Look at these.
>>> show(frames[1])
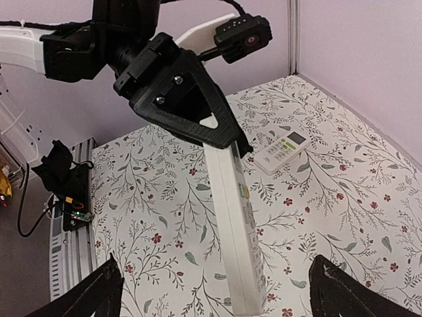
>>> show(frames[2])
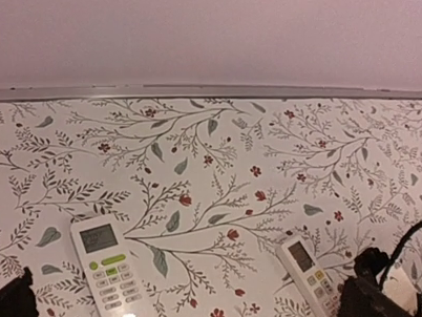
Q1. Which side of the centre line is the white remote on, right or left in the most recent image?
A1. left

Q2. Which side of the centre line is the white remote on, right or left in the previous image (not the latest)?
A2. right

